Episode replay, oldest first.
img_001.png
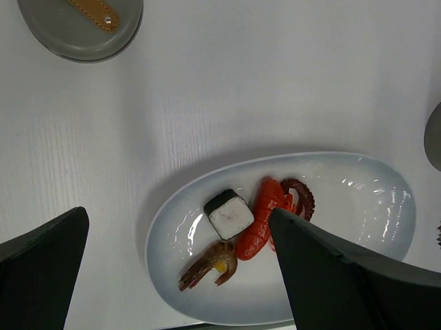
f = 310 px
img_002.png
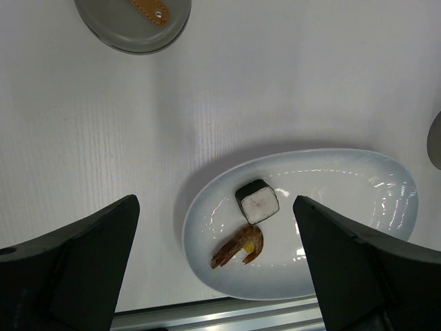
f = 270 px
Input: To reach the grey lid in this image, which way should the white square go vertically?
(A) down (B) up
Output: B
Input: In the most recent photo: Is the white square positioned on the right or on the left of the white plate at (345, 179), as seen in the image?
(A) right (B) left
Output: B
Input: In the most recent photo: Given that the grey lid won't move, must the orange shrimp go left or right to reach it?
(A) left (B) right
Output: A
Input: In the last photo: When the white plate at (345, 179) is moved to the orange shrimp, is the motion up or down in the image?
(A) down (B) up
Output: A
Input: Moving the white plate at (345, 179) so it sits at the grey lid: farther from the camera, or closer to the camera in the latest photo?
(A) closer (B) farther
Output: A
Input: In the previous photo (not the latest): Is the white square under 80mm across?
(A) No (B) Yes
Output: B
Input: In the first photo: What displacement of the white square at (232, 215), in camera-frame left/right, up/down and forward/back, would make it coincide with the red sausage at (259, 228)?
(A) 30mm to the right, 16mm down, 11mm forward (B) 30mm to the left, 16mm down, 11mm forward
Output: A
